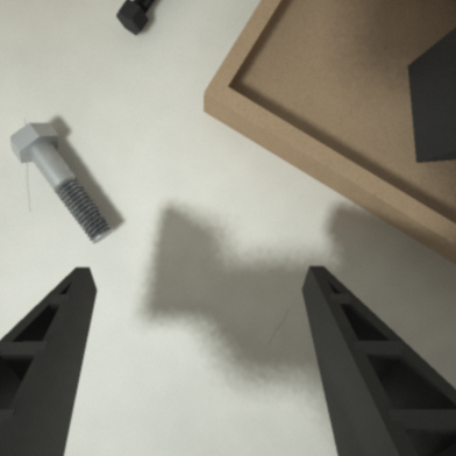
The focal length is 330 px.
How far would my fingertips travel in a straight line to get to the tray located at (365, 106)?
0.119 m

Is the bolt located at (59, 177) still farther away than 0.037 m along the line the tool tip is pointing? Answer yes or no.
Yes

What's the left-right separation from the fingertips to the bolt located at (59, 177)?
0.061 m left

